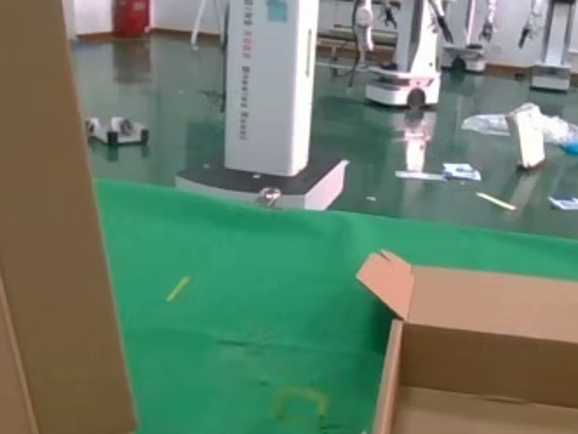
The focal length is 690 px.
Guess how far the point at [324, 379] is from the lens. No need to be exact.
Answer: Looks like 0.49 meters.
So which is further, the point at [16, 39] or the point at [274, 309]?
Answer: The point at [274, 309] lies farther out.
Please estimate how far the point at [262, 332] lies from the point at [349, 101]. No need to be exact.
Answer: Around 4.69 meters, point to point.
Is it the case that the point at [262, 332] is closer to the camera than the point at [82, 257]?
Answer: no
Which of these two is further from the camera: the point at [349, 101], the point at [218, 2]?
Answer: The point at [218, 2] is further.
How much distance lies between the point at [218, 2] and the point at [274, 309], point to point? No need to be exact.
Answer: My estimate is 6.16 meters.
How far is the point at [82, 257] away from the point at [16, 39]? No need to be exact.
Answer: 0.11 meters
